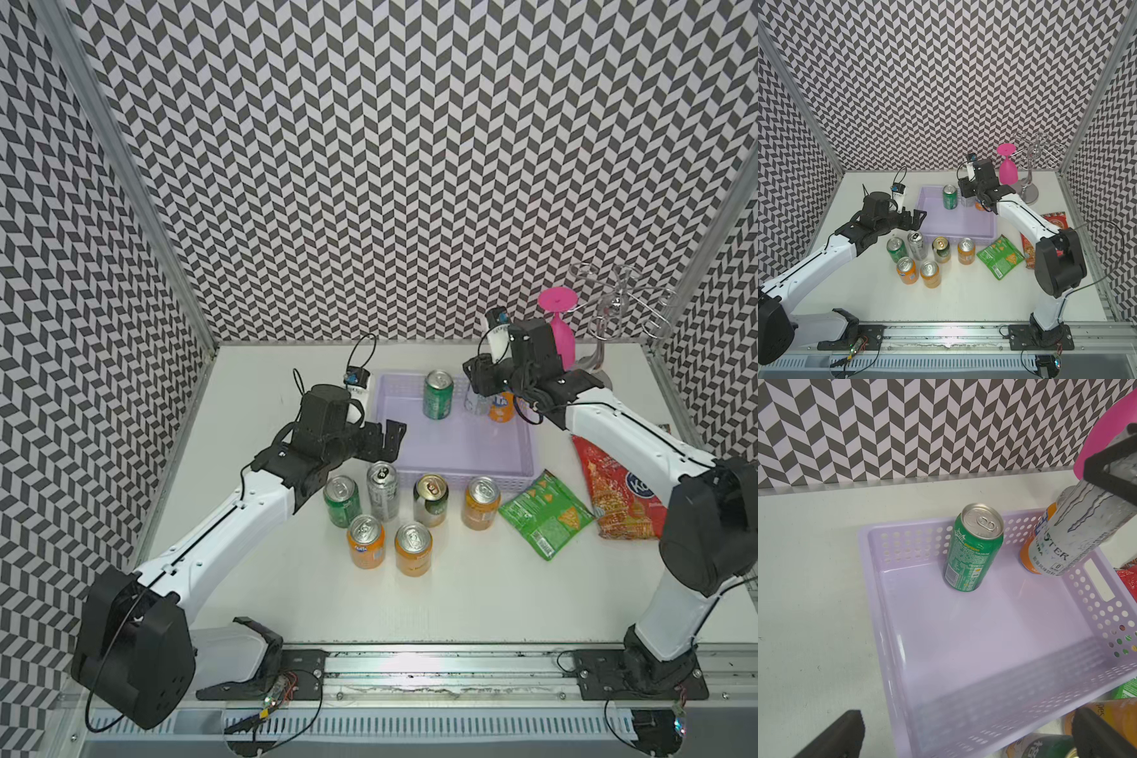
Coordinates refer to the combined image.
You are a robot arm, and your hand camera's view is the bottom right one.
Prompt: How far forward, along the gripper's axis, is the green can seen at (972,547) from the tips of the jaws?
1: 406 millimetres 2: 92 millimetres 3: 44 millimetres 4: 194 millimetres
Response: 4

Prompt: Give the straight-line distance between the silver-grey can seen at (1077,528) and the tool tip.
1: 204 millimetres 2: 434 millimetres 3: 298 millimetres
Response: 1

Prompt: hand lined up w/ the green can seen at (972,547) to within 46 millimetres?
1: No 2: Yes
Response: 2

